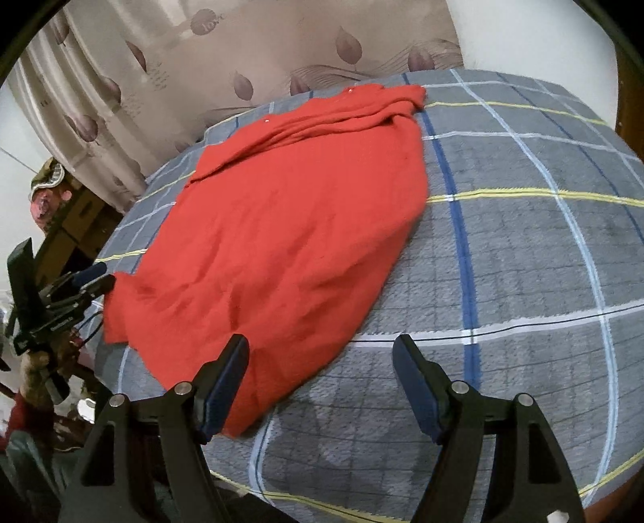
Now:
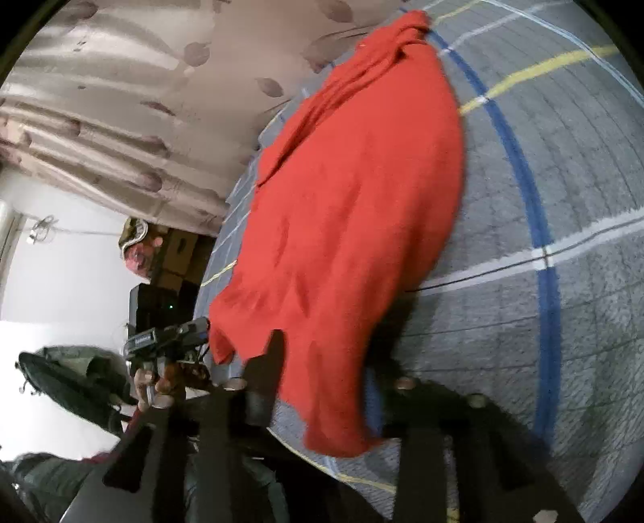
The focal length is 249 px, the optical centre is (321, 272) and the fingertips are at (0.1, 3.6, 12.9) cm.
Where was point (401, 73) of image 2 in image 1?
[381, 137]
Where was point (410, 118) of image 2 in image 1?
[380, 188]
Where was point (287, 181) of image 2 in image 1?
[225, 189]
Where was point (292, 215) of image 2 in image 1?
[226, 228]
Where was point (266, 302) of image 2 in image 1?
[186, 309]
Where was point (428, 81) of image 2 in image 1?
[405, 158]
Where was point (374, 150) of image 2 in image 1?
[333, 200]
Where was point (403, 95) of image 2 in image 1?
[378, 161]
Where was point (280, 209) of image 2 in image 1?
[211, 215]
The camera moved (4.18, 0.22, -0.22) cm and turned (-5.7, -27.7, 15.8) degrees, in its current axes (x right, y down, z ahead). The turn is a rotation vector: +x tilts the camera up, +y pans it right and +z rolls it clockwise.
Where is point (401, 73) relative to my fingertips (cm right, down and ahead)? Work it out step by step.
Match in image 1: (381, 137)
Lens distortion: too large to triangulate
Estimated depth: about 17.1 cm
Right of the camera: about 7.7 cm
Down from the camera: about -19.2 cm
Offset = (right, down, depth) - fingertips = (7.7, -19.2, 17.1) - (0.1, 3.6, 12.9) = (7.6, -22.8, 4.2) cm
Between the fingers? no
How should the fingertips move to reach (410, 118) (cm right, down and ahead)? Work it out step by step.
Match in image 1: (380, 188)
Lens distortion: too large to triangulate
Estimated depth: about 14.0 cm
Right of the camera: about 6.2 cm
Down from the camera: about -10.7 cm
Offset = (right, down, depth) - fingertips = (6.2, -10.7, 14.0) - (0.1, 3.6, 12.9) = (6.1, -14.3, 1.1) cm
Between the fingers? no
